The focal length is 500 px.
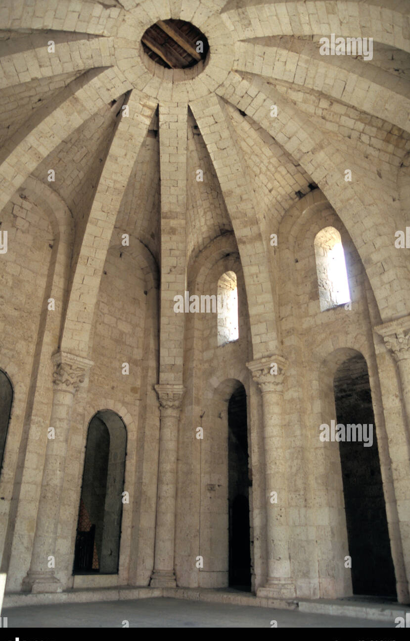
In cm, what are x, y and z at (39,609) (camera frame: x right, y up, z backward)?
(-296, -516, -881)

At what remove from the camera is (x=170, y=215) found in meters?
13.1

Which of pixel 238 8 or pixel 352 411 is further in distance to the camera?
pixel 352 411

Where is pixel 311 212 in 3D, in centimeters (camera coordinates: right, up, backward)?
(279, 282, -1306)

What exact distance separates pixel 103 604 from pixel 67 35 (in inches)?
447

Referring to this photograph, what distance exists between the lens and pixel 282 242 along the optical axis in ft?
44.0

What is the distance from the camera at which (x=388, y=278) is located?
10.2 m

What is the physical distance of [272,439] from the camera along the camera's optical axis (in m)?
11.1

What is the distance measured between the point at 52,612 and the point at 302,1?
37.9ft

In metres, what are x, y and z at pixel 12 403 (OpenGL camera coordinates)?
(-4.38, -1.89, -11.25)

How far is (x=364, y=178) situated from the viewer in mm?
10972

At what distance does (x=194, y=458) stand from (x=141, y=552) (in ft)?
8.51

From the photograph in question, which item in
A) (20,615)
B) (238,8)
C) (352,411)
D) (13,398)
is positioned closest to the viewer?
(20,615)

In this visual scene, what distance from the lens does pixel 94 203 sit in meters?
12.3

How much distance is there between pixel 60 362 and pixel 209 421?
433 cm

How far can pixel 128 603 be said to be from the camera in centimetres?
1017

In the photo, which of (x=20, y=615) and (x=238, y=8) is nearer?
(x=20, y=615)

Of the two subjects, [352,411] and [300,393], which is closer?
[300,393]

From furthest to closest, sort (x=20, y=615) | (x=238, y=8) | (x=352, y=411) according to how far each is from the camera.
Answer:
(x=352, y=411)
(x=238, y=8)
(x=20, y=615)

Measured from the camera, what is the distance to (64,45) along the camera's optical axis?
981 centimetres

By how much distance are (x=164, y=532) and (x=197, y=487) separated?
1.34 meters

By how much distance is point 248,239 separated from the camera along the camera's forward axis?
12.6 metres

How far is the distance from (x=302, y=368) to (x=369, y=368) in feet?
5.84
